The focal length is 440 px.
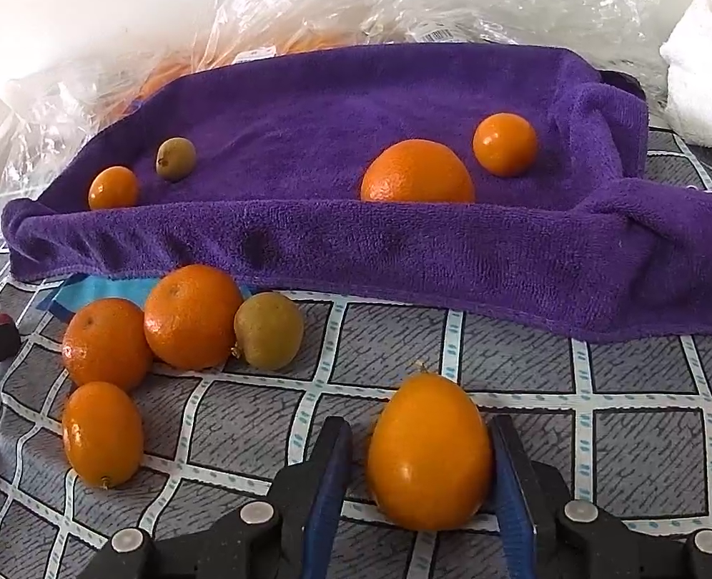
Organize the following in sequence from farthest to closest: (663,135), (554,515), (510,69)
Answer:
(510,69)
(663,135)
(554,515)

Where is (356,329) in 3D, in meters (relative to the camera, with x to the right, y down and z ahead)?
(0.000, 0.014, 0.155)

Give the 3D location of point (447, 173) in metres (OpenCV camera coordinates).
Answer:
(0.032, -0.041, 0.151)

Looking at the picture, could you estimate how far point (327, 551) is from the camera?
7.5cm

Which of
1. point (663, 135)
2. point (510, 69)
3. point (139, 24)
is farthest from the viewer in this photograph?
point (139, 24)

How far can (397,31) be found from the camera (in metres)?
0.309

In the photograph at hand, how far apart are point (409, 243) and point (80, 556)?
0.521 feet

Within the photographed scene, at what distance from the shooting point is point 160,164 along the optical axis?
246 mm

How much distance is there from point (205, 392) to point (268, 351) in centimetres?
3.0

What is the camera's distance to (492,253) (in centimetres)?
13.4

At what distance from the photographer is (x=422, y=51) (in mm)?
278

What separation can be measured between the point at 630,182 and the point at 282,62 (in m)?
0.280

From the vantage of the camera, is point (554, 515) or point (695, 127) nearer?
point (554, 515)

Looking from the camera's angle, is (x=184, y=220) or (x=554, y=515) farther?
(x=184, y=220)

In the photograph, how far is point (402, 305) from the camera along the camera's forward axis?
6.20 inches

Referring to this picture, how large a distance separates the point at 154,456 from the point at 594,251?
0.522 feet

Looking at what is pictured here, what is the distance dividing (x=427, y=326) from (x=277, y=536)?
0.303ft

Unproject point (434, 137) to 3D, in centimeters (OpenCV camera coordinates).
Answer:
(4.2, -8.4, 23.2)

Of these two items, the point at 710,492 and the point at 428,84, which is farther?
the point at 428,84

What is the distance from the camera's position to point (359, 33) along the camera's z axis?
35.6cm

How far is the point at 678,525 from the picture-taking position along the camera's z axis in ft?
0.269

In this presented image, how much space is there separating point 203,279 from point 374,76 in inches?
8.57

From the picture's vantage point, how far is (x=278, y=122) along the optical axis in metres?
0.290
